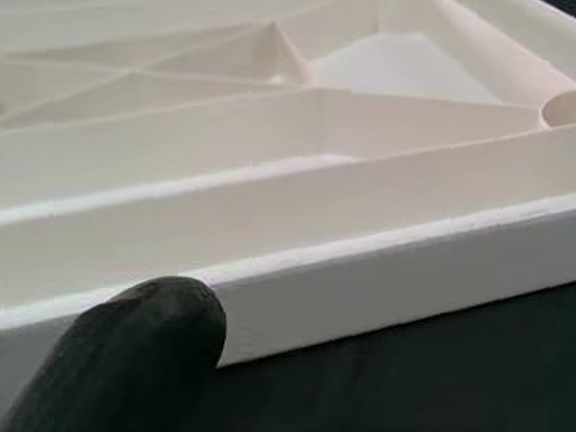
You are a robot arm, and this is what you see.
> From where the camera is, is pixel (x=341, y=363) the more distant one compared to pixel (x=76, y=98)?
No.
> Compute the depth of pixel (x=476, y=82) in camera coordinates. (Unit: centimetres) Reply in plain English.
Around 28.8 cm.
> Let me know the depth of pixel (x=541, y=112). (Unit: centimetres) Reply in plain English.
Estimated at 21.4 cm.
